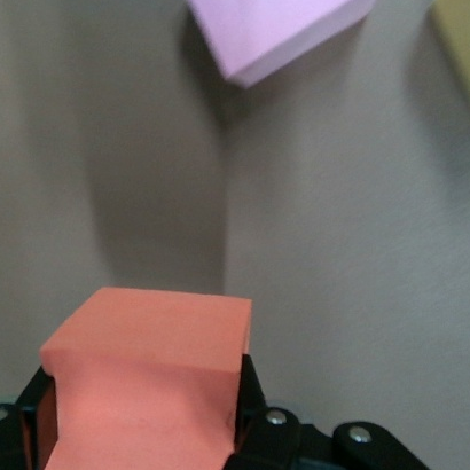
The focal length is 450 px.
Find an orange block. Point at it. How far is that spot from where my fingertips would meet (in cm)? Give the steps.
Where the fingertips would meet: pixel (150, 389), depth ≈ 16.4 cm
Orange block: pixel (142, 362), depth ≈ 12.5 cm
Ahead = object depth - fingertip depth = 12.5 - 16.4 = -3.9 cm
Right of the fingertips ≈ 0.0 cm
Down from the fingertips ≈ -2.2 cm
Straight-line distance = √(ahead² + right² + down²) = √((-3.9)² + 0.0² + (-2.2)²) = 4.5 cm
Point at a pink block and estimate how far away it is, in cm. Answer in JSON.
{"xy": [267, 1], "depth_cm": 16.0}
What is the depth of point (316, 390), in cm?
24.9
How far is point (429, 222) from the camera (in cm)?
21.4
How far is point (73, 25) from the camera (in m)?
0.244
